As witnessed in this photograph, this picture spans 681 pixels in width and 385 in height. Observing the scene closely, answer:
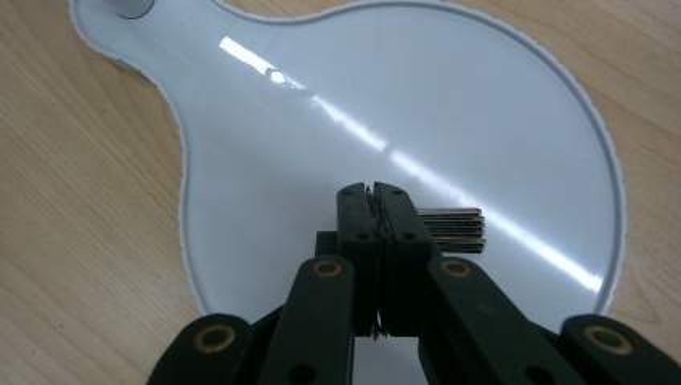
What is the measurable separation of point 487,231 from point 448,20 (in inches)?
3.31

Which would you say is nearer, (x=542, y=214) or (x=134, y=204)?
(x=542, y=214)

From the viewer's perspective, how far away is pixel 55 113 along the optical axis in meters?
0.17

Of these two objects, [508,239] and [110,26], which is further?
[110,26]

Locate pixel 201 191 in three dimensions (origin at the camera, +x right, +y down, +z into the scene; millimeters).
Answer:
(-56, 0, 142)

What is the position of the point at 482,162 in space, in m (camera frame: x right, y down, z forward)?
(0.055, -0.011, 0.133)

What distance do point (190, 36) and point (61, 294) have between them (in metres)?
0.13

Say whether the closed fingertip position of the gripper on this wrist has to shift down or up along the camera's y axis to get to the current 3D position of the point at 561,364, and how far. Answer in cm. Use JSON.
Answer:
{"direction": "down", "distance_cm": 1.7}

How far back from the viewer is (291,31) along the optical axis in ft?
0.47

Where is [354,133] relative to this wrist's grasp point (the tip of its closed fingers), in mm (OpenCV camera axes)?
(-3, -30, 27)

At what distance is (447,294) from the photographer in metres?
0.06

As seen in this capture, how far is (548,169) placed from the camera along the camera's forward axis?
0.13m

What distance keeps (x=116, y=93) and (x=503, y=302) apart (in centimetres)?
18.0

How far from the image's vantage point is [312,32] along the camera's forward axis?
0.14 metres

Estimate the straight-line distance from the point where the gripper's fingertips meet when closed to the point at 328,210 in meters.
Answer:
0.03

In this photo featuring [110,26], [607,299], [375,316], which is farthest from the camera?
[110,26]

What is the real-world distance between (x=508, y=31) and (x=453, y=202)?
6.9cm

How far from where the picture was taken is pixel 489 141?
0.13 metres

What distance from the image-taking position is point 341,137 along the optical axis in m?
0.14

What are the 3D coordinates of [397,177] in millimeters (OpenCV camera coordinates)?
(22, -6, 137)

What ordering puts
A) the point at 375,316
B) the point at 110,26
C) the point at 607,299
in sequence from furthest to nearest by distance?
the point at 110,26
the point at 607,299
the point at 375,316

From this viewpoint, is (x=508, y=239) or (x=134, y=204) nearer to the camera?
(x=508, y=239)

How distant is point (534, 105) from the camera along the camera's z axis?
5.18 inches

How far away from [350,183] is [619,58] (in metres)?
0.12

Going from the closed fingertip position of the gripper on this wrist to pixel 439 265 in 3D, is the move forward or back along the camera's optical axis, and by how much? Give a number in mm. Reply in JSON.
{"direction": "back", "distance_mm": 40}

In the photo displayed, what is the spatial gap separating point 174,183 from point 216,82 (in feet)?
0.16

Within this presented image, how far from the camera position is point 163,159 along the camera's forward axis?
0.16 metres
